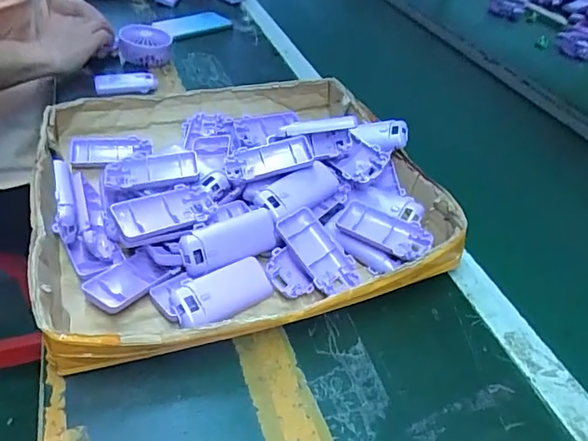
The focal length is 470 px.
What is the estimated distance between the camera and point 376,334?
440mm

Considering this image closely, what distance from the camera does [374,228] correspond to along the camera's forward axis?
50.0 centimetres

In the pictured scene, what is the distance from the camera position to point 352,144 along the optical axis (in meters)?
0.537

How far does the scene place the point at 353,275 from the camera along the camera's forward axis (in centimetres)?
46.6

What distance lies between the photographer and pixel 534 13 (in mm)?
1357

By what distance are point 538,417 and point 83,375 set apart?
37.7cm

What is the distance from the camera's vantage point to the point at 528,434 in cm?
38.5

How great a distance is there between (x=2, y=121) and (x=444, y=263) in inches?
28.32

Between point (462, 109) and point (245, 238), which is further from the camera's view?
point (462, 109)

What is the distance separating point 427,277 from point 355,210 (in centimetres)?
10.2

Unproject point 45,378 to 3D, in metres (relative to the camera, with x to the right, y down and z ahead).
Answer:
(-0.199, 0.127, 0.371)

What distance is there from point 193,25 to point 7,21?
15.98 inches

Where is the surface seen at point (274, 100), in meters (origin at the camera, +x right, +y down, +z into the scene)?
(-0.029, -0.181, 0.704)

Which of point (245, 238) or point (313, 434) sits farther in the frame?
point (245, 238)

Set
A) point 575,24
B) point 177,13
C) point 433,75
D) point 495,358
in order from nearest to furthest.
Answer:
point 495,358 < point 177,13 < point 575,24 < point 433,75

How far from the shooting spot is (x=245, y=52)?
0.952 m

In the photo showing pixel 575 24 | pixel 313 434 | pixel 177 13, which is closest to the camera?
pixel 313 434

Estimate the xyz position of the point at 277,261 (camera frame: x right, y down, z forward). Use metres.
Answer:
(-0.016, 0.039, 0.455)

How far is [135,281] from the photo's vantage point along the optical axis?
1.431 feet

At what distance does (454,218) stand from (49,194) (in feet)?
1.371

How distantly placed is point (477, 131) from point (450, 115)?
0.394 ft

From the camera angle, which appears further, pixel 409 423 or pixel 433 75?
pixel 433 75

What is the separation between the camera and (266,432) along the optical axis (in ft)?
1.180
